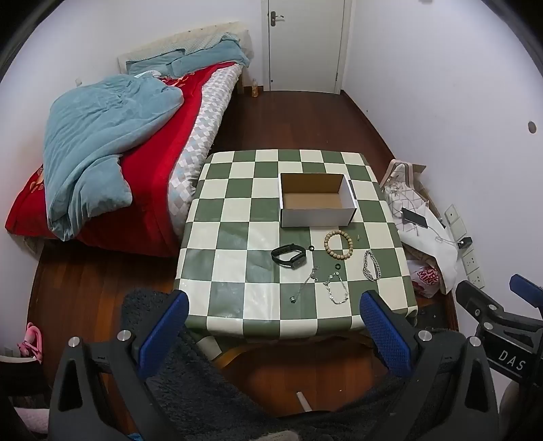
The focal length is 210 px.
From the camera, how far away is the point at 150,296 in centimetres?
36.1

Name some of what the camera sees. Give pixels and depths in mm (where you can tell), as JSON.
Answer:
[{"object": "bed", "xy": [112, 153], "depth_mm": 533}, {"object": "chunky silver chain", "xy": [371, 265]}, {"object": "thin necklace", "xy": [305, 282]}, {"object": "green-and-white checkered table", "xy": [238, 210], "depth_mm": 542}, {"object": "wooden bead bracelet", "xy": [338, 243]}, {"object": "black smart band", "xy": [288, 256]}]

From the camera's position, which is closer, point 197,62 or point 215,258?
point 215,258

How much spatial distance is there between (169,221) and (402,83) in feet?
5.18

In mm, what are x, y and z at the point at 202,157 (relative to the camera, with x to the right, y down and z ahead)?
(-263, -274, 716)

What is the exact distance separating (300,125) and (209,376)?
1.79 meters

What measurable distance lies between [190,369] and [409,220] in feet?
3.21

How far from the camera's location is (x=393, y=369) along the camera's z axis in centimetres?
6.3

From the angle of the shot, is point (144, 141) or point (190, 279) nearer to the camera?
point (190, 279)

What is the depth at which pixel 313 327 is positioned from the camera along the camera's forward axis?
383mm

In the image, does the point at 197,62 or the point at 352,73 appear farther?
the point at 352,73

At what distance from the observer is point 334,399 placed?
0.59 metres

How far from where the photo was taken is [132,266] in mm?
892

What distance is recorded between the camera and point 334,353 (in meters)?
0.70

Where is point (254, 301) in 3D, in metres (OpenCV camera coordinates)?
(-0.039, 0.147, 0.413)

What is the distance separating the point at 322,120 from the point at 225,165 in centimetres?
142.6

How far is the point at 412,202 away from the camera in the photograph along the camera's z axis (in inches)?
35.23

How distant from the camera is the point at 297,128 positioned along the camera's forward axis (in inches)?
61.69
